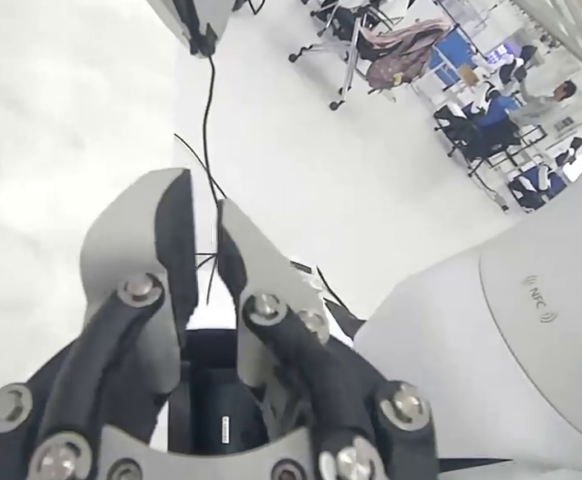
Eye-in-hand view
**Please identify which of point column 309, row 207 and point column 483, row 104 is nearest the camera.**
point column 309, row 207

**What distance separates point column 159, row 140 from the camera? Measure in m.**
0.37 metres

**What is the distance between the camera and point column 564, row 29? Measure in m.**
4.98 metres

**Give the depth of point column 316, row 427 relative to the camera. Measure in m.**
0.07 metres

**How far is point column 510, row 82 from where the picture was taken? Measure in m.**
4.85 metres

**How far from the camera would you say point column 485, row 158 is? Measure in m.**
4.95 metres

**What's the spatial distance between point column 483, row 104 and point column 309, row 207? Measure in m.**
3.64 metres

